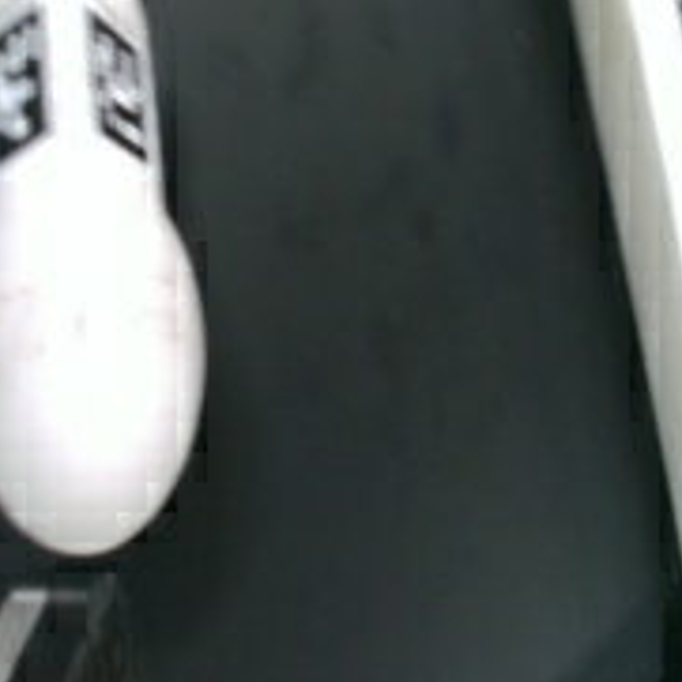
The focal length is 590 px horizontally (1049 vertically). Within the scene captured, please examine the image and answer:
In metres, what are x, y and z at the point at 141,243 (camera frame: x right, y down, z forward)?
(-0.051, -0.014, 0.156)

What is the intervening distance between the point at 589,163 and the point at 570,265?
0.026m

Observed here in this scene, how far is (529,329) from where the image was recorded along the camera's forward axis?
236mm

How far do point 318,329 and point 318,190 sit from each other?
29 mm

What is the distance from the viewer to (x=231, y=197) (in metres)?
0.209

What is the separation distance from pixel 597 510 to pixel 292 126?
0.490ft

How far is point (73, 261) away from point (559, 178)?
0.184 meters

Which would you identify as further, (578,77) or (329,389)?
(578,77)

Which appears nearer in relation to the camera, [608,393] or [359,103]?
[359,103]

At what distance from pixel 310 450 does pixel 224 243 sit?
0.051 meters

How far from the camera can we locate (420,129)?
22.8cm

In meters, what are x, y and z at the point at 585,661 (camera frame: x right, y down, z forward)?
(0.098, 0.072, 0.236)

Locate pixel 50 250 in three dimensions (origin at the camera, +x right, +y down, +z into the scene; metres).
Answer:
(-0.068, -0.012, 0.143)

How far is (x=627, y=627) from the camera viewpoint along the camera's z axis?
0.789ft

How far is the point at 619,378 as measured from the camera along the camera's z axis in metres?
0.244

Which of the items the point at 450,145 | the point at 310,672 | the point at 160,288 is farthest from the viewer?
the point at 450,145

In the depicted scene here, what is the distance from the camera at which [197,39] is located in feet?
0.681

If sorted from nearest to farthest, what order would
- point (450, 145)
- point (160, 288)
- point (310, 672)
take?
1. point (160, 288)
2. point (310, 672)
3. point (450, 145)

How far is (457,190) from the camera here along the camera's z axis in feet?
0.757

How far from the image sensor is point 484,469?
229 millimetres

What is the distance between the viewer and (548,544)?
9.21 inches

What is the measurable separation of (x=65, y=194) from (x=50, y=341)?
2.1 centimetres

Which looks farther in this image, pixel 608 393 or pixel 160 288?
pixel 608 393
